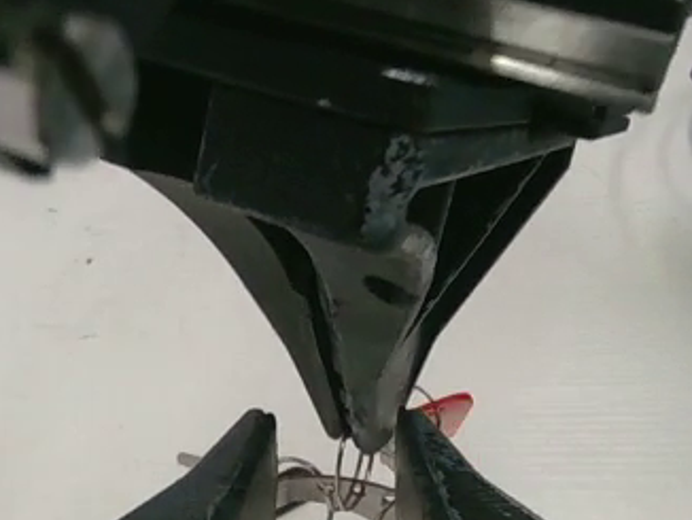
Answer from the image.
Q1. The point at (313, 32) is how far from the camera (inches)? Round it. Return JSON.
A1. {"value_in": 3}

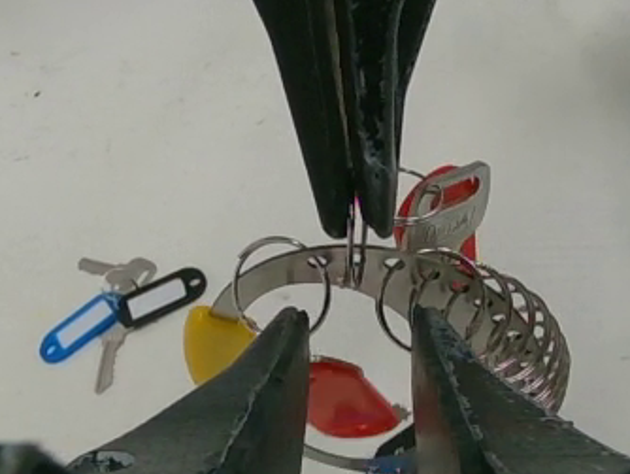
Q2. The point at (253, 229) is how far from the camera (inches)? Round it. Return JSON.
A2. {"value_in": 16}

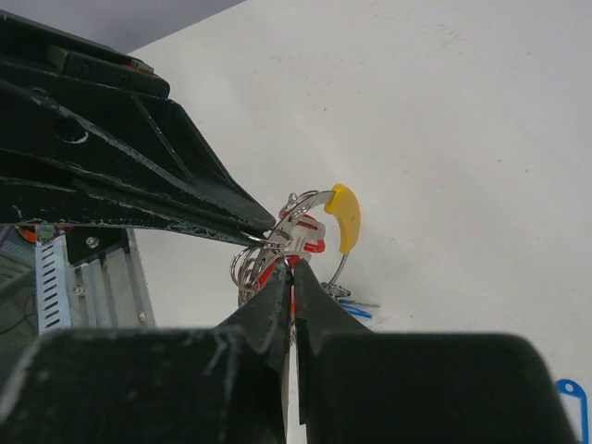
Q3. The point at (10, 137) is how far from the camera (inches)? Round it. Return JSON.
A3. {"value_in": 4}

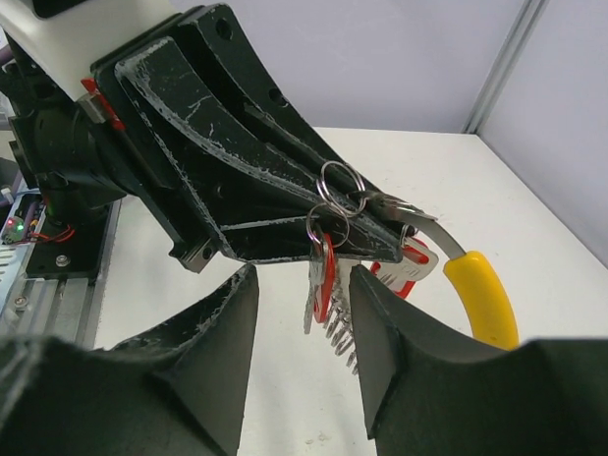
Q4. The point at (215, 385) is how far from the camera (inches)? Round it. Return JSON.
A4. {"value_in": 3}

